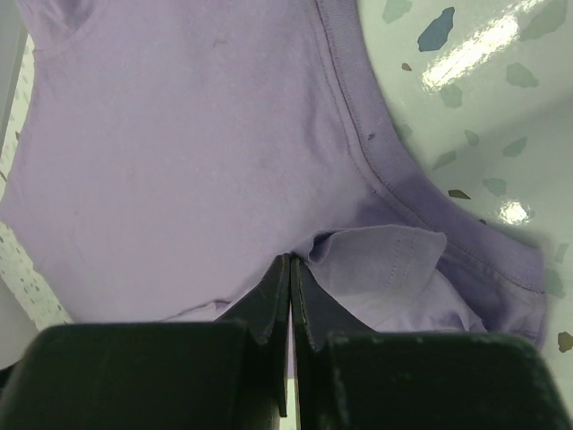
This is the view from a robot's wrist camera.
point <534, 195> distance to camera: 160 millimeters
distance point <67, 159> to point <461, 238>: 402 millimeters
real distance point <534, 195> to point <106, 64>: 313 millimeters
measured depth of point <253, 322>: 79 millimeters
point <106, 64> distance to camera: 284 millimeters
closest between point <542, 282> and point <67, 159>: Point <542, 282>
measured depth of point <479, 122>: 161 millimeters
